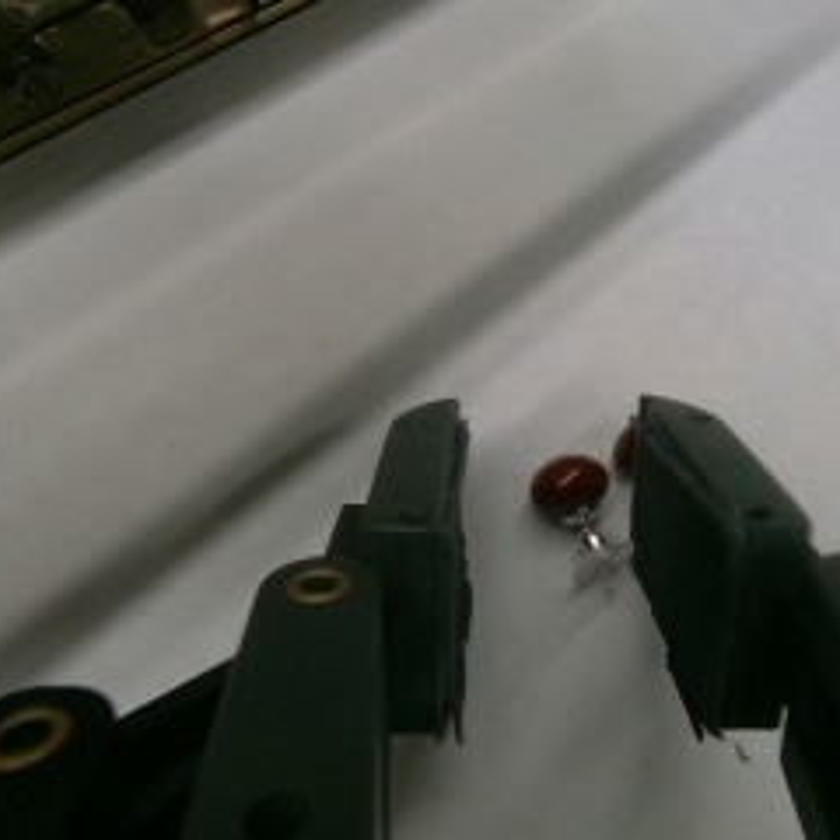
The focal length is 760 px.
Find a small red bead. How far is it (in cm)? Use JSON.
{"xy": [568, 484], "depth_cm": 11.3}
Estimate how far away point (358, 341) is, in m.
0.127
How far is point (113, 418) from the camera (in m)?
0.118
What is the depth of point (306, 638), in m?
0.062
